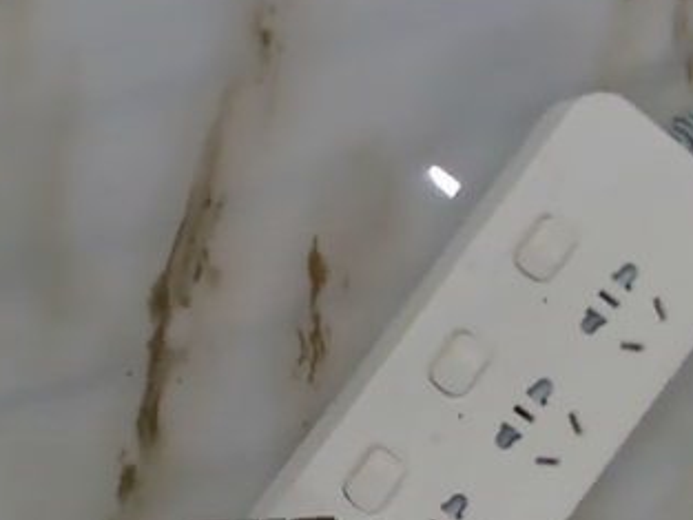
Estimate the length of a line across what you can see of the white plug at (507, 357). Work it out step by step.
Real span ≈ 7.7 cm
Edges: (417, 291), (622, 442)
Apparent span = √((622 − 417)² + (442 − 291)²) = 255 px
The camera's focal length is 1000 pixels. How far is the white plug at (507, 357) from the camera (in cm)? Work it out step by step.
Distance from the camera = focal length × real span / apparent span = 1000 × 7.7 / 255 = 30.2 cm
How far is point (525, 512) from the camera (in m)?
0.30
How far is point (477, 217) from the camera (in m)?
0.30
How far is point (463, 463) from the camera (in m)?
0.30
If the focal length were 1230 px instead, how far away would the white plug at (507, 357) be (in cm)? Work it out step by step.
Distance from the camera = focal length × real span / apparent span = 1230 × 7.7 / 255 = 37.1 cm
